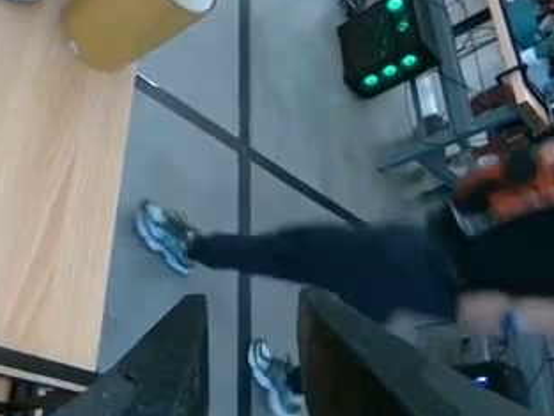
Pixel <386, 211> sits 335 cm from the camera.
In the comparison between pixel <183, 216> and pixel <326, 107>, the closer to the camera is pixel <183, 216>.
A straight line from pixel <30, 107> to pixel <183, 216> would be 158 cm long.
Measured from the camera, the farther of pixel <30, 107> and pixel <160, 55> is pixel <160, 55>.
Between pixel <326, 149> and pixel <137, 36>, the one that lies farther from the camera is pixel <326, 149>.
Pixel <386, 211> and pixel <326, 107> are 68 cm apart.
Straight-line distance, pixel <326, 149> to pixel <160, 55>: 112 cm.
